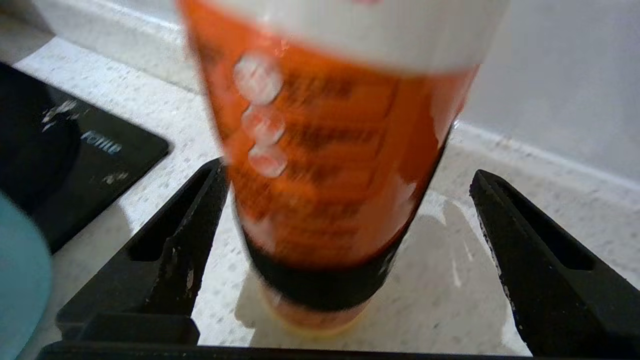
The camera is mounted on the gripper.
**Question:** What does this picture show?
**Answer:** It shows a blurry orange and white container with a dark band near its bottom, seen between the two dark fingers of a gripper above a speckled countertop.

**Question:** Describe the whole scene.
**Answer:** An orange and white container fills the middle of the view, with a dark gripper finger on either side of it. Beneath it is a pale speckled countertop that meets a light wall at the back. Part of a flat black item and the edge of something teal can be seen on the left.

**Question:** What is the distance between the teal bowl at x=20, y=284 and the point at x=430, y=229, measured point to point?
**Answer:** Straight line: 19.7 cm.

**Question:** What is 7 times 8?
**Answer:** 56

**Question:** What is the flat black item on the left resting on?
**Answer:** The speckled countertop

**Question:** Where along the depth axis is the point at x=175, y=266, counting from the camera?
**Answer:** Looks like 8.4 cm.

**Question:** Give me the range from the camera to the teal bowl at x=20, y=284.
**Answer:** About 13.9 cm.

